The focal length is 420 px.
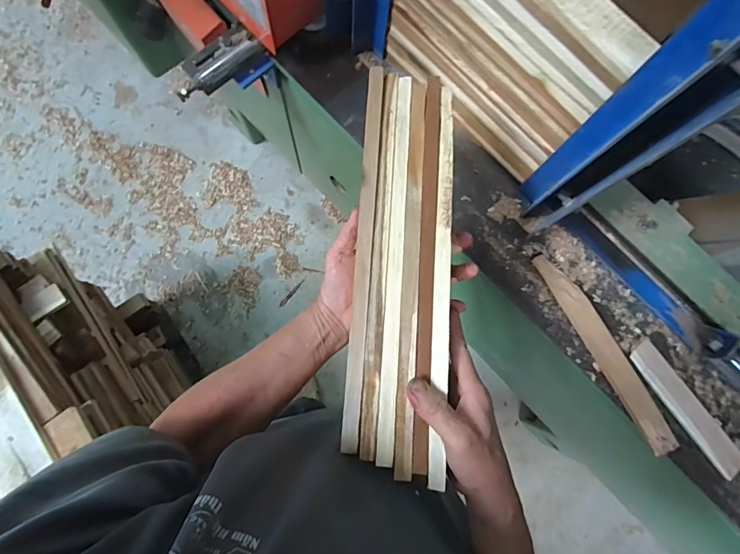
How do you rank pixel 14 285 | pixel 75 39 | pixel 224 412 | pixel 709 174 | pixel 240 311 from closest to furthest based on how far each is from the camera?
pixel 224 412
pixel 709 174
pixel 14 285
pixel 240 311
pixel 75 39

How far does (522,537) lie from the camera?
37.3 cm

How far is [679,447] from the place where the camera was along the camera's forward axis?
0.662 metres

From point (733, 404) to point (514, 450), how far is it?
0.914 m

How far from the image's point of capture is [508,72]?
547 mm

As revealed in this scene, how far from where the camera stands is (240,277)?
1485 millimetres

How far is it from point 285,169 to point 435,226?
122.3 cm

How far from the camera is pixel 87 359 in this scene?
0.912m

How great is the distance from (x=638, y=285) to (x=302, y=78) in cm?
67.5

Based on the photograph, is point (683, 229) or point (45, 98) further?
point (45, 98)

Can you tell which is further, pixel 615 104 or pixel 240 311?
pixel 240 311

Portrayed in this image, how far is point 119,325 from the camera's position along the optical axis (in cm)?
116.1

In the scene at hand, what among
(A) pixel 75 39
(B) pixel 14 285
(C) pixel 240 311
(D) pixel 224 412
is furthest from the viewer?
(A) pixel 75 39

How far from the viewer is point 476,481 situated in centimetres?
37.4

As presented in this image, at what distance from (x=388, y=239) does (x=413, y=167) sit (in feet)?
0.284

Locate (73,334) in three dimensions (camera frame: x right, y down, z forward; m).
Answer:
(-0.629, 0.120, 0.885)

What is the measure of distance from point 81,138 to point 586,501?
217.2 centimetres

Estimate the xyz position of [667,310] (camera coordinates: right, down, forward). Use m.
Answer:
(0.485, 0.053, 0.696)

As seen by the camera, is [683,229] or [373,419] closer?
[373,419]

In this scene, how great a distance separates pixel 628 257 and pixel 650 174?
0.138 m

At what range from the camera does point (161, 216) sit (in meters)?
1.494

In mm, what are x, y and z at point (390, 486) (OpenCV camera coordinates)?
(18, 188, 386)

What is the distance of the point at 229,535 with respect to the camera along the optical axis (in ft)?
0.843
